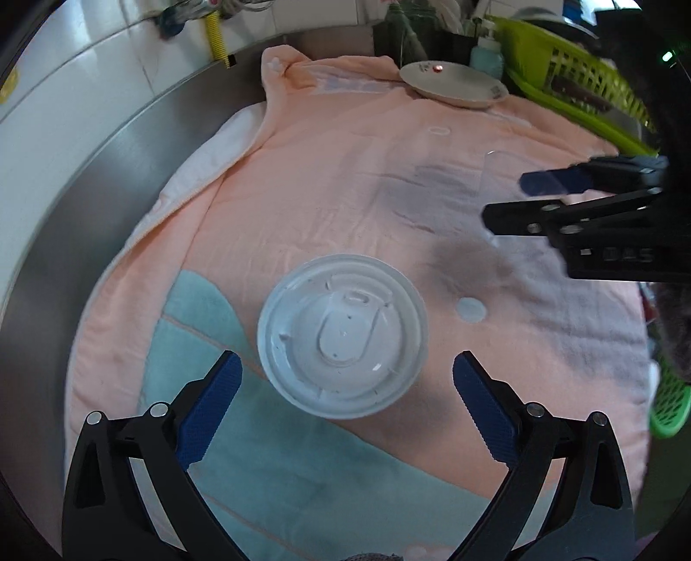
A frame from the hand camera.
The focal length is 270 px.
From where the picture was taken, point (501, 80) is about 32.3 cm away.
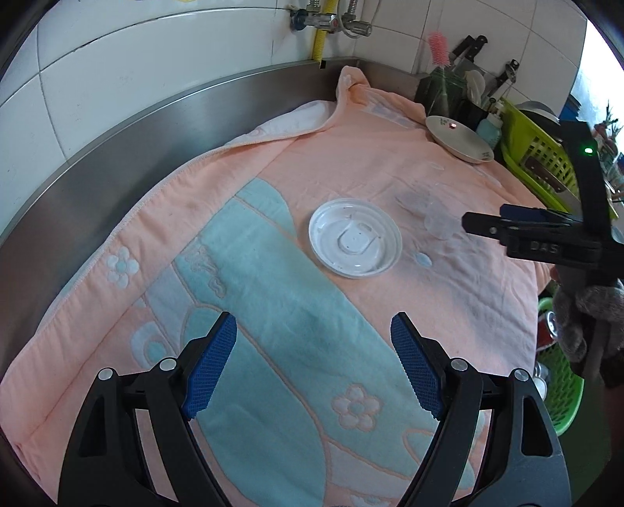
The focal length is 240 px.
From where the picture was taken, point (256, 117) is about 31.6 cm away.
